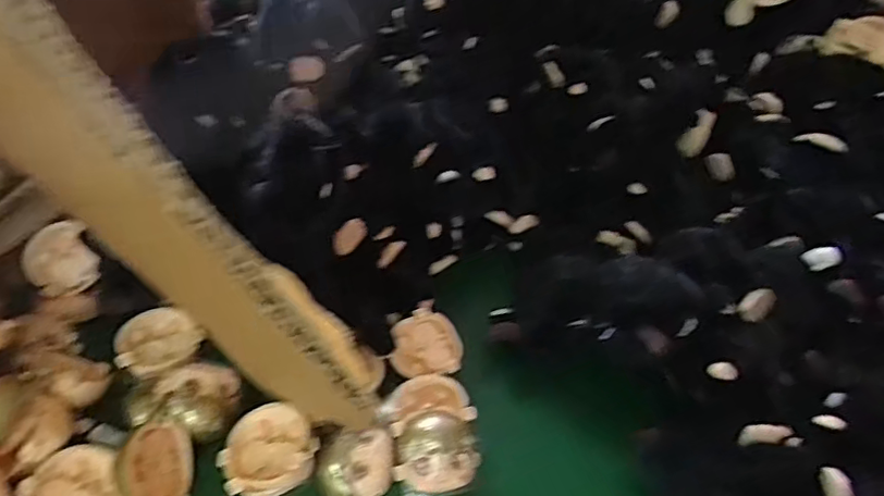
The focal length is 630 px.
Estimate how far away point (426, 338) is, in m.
0.440
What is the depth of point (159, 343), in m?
0.423
